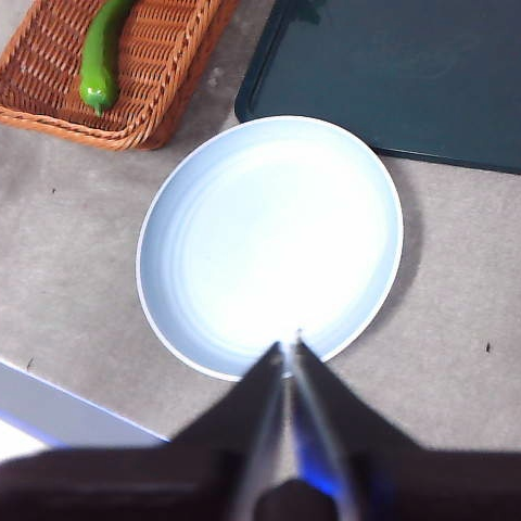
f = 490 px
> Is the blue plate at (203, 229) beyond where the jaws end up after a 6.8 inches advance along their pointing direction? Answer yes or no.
yes
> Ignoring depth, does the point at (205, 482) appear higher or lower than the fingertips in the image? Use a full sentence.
The point at (205, 482) is lower in the image.
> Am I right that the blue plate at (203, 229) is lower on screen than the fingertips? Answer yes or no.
No.
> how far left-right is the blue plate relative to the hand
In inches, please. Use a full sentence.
Taken left-right from the claw, the blue plate is located 2.7 inches left.
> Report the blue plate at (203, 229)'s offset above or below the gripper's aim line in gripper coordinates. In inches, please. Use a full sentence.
In the gripper's frame, the vertical correction needed to align with the blue plate at (203, 229) is 1.8 inches down.
